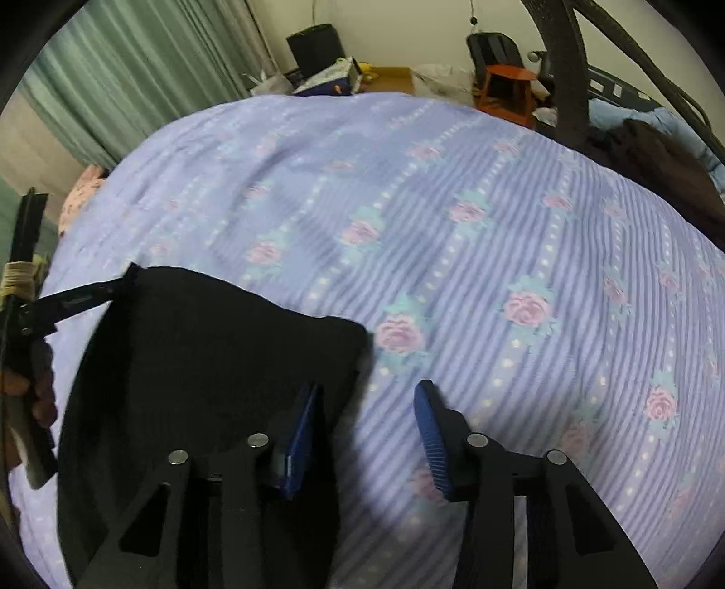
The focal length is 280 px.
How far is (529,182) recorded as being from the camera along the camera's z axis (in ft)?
0.48

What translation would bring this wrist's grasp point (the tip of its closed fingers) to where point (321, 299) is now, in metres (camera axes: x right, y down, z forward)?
(-0.023, -0.042, 0.003)

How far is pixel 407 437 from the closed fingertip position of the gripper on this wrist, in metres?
0.04

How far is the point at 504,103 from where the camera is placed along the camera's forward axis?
3.079 feet

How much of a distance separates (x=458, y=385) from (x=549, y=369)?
0.132ft

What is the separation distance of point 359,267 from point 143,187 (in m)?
0.42

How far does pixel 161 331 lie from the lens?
0.14 metres

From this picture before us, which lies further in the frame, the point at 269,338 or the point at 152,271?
the point at 152,271

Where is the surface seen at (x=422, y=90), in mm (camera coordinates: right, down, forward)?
(274, -1102, 1050)

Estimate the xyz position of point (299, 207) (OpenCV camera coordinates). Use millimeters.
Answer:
(-44, -67, 168)

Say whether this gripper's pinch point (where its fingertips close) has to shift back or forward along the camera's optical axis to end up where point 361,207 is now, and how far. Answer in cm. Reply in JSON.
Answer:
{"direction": "forward", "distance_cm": 2.7}

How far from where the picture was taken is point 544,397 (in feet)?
0.30

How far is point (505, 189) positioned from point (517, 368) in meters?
0.11

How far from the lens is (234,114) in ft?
1.11

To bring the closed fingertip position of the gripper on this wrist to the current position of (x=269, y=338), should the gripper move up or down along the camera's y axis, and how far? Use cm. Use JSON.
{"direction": "up", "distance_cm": 2.4}

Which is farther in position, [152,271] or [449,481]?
[152,271]

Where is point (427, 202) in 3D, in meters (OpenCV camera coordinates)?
(0.034, -0.062, 0.148)

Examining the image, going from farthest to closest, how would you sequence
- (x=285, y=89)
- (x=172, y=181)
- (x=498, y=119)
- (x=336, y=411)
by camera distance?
(x=285, y=89) → (x=172, y=181) → (x=498, y=119) → (x=336, y=411)

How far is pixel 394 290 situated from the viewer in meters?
0.13

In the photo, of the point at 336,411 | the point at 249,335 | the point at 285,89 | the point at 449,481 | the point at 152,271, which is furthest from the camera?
the point at 285,89

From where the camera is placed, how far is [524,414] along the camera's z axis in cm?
9.0

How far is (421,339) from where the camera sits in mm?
114

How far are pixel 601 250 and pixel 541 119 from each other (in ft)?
3.27

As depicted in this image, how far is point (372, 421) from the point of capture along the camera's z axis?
0.10 meters

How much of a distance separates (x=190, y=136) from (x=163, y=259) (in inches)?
13.90

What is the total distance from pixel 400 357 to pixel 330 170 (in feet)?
0.47

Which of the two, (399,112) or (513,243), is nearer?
(513,243)
